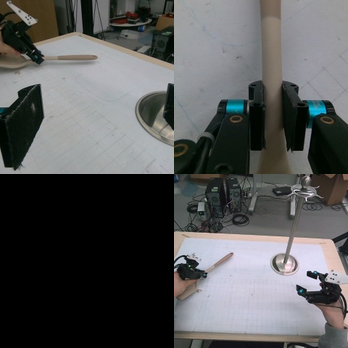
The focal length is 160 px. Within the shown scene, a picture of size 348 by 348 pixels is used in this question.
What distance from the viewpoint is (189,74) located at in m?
0.125

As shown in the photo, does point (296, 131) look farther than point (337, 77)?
No

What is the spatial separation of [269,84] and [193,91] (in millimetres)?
61

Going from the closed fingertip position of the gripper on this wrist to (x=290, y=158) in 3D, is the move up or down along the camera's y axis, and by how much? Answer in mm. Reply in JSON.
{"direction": "down", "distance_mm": 37}

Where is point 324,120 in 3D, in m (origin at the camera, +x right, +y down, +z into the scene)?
(0.029, 0.015, 0.072)

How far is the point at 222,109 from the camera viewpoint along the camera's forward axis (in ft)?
0.270

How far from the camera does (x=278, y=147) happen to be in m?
0.089

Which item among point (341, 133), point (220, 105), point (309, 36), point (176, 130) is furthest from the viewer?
point (309, 36)

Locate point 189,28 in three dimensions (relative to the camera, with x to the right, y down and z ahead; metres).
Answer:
(-0.064, -0.053, 0.138)

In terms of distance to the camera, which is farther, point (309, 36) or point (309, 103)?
point (309, 36)

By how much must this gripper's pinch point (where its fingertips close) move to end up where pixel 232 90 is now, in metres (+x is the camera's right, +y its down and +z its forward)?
(-0.030, -0.004, 0.010)

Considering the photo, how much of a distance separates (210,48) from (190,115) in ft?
0.187

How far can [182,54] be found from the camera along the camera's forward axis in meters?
0.130

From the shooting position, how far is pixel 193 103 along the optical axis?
4.64 inches

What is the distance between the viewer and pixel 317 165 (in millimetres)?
68

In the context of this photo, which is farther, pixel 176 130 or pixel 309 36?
pixel 309 36

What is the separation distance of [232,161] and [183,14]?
0.146 metres

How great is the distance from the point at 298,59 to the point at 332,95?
0.039 m

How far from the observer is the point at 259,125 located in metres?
0.075

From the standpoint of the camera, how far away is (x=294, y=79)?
12.8cm

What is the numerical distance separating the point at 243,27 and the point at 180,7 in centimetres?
6.3

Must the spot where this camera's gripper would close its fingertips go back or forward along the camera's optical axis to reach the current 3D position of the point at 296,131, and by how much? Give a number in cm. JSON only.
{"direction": "back", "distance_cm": 3.7}

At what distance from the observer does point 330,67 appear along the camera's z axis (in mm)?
133

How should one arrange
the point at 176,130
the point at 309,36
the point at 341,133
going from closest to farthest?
the point at 341,133 → the point at 176,130 → the point at 309,36

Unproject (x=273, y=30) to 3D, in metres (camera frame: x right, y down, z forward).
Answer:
(0.008, -0.038, 0.105)

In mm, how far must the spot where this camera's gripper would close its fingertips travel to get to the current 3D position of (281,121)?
24

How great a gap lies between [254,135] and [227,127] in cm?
1.8
